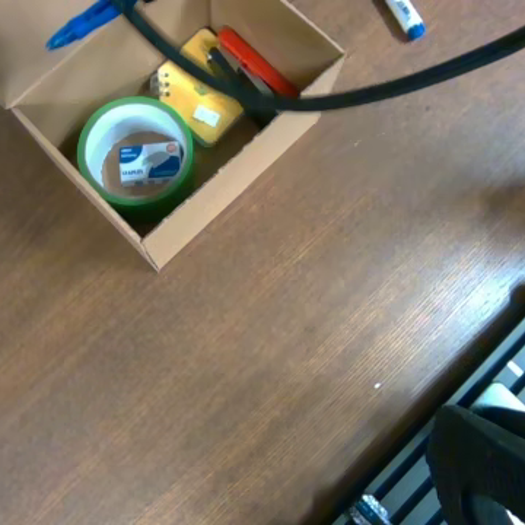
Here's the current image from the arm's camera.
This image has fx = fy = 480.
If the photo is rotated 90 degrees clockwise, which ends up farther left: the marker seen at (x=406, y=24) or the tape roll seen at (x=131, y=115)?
the tape roll
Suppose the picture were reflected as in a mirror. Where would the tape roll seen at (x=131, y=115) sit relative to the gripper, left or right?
right
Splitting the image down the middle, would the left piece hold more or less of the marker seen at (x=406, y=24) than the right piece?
less
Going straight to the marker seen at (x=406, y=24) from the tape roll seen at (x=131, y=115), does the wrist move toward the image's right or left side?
right
